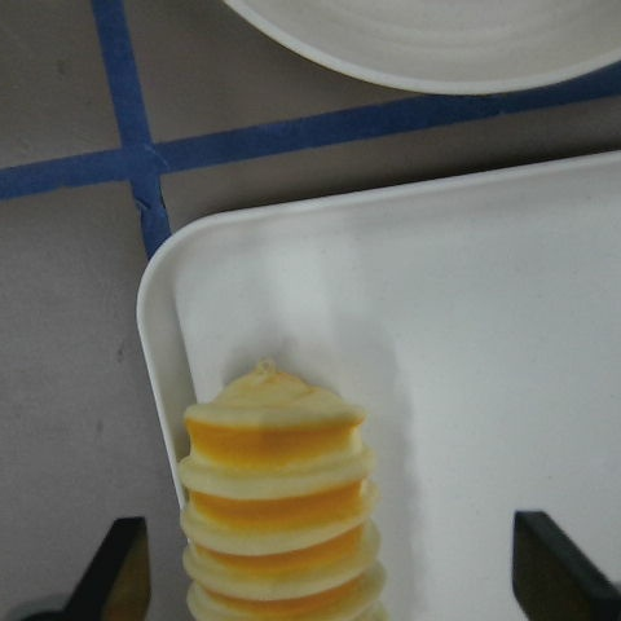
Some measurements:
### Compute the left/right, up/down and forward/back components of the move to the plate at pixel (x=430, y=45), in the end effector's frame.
0.030 m right, 0.133 m up, 0.026 m forward

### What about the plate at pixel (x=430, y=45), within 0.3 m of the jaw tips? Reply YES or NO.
YES

